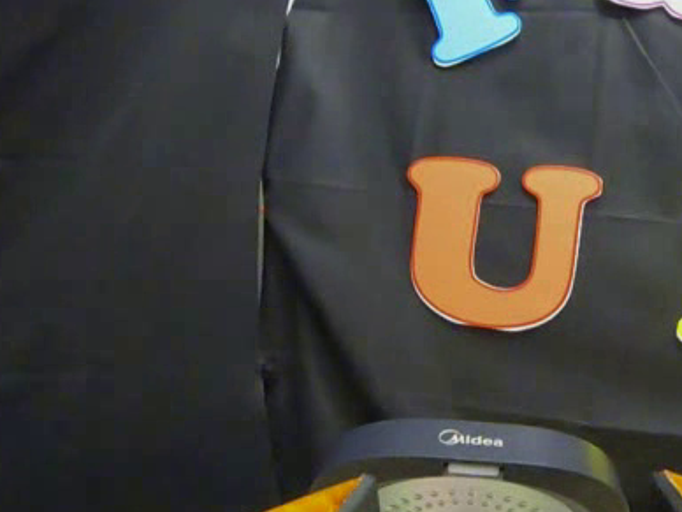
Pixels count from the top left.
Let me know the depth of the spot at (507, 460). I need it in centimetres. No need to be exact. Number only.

27

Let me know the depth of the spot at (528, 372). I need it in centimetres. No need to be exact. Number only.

80

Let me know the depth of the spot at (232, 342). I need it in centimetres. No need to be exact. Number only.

97

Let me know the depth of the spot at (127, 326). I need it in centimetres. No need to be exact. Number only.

84

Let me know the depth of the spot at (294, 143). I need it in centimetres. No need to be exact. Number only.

98

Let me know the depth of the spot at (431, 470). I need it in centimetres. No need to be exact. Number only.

29

